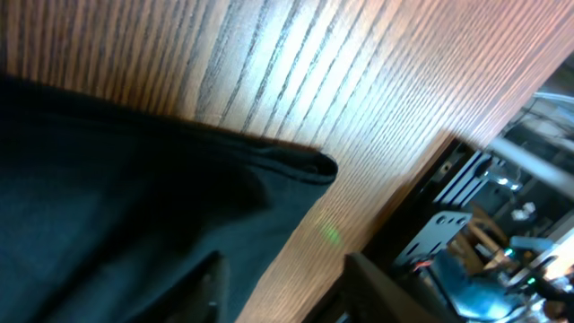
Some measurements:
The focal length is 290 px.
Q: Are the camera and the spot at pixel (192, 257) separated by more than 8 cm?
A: yep
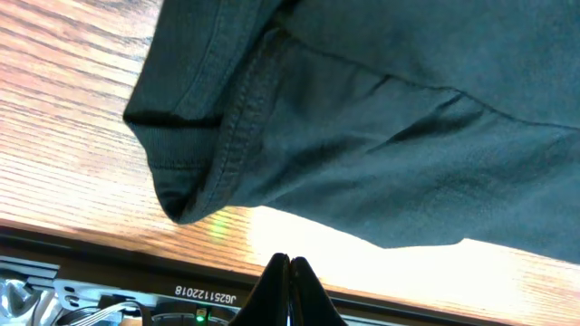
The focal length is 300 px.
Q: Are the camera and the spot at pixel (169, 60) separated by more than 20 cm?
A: nope
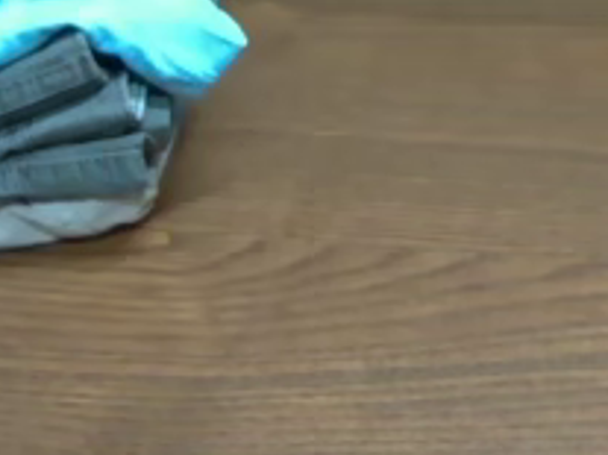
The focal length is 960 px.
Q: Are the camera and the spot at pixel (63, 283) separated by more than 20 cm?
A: yep
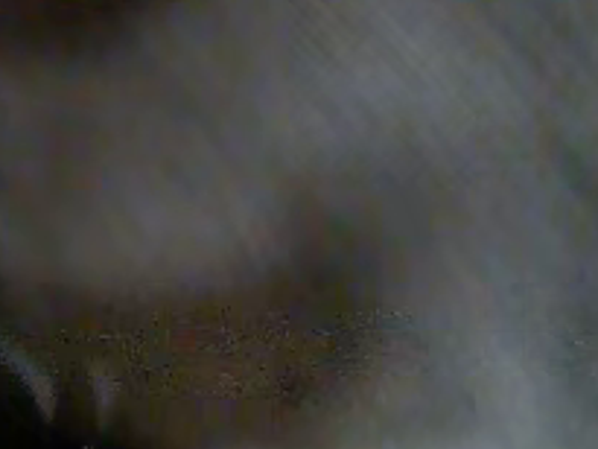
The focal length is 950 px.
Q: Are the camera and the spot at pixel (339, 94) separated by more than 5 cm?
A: yep
